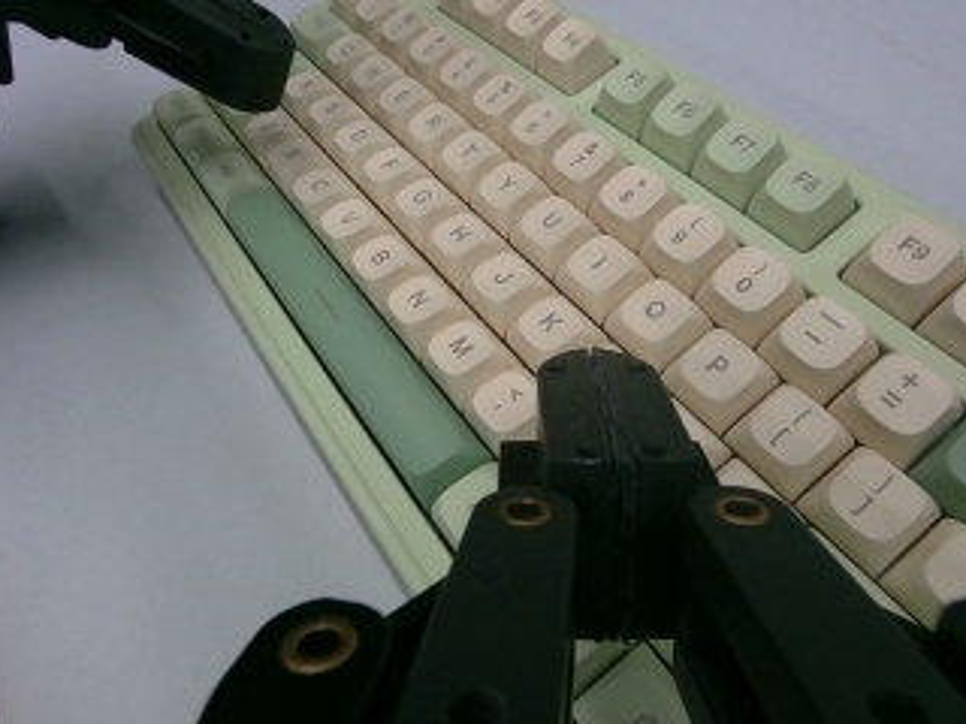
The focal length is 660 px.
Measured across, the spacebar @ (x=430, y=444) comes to 1.7 cm.
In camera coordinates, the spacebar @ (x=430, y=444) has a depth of 14.0 cm.
